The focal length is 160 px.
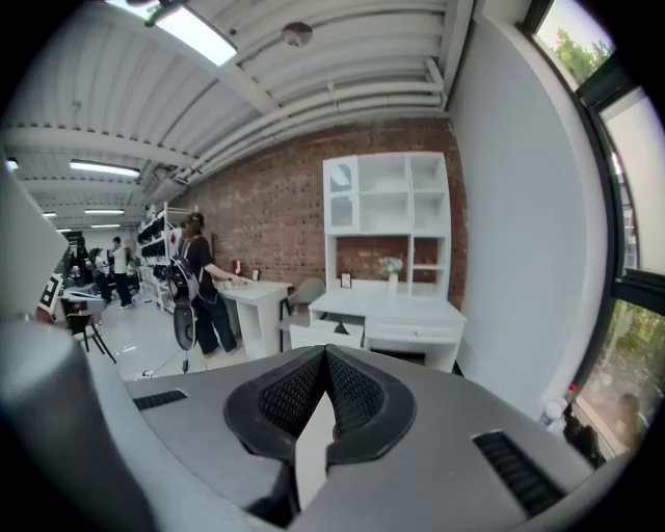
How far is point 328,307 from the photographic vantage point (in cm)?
105.3

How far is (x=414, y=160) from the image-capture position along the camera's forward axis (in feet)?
3.520

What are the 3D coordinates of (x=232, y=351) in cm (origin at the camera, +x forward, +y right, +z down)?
(146.8, -110.9, 98.2)

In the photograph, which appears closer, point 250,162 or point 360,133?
point 360,133

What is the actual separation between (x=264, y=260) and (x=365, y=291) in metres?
1.316

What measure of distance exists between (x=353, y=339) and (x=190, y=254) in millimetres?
1450

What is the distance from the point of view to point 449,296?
133.5 centimetres

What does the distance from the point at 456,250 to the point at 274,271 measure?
2.025 meters

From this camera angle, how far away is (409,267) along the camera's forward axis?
1.178 metres

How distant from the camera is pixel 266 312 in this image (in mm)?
1394

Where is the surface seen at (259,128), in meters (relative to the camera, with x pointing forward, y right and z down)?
(1.392, -0.832, -1.600)

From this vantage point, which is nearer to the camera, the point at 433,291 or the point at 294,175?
the point at 433,291

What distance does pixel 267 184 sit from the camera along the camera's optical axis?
1.788m

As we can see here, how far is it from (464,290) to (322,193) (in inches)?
70.21

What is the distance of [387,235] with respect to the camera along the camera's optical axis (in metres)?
1.446

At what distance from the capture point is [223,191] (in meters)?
2.037

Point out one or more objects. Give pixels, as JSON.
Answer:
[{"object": "open drawer", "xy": [327, 330]}]
